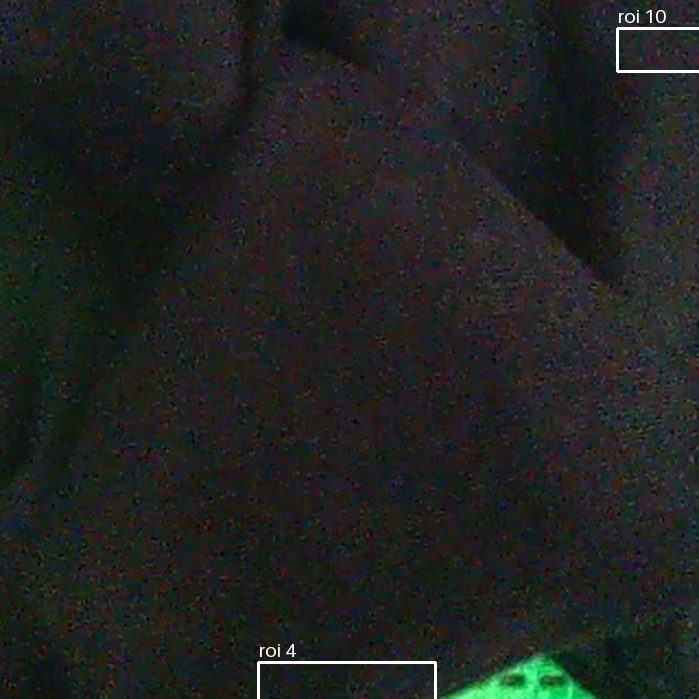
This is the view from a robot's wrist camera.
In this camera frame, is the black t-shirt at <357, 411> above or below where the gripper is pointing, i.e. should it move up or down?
up
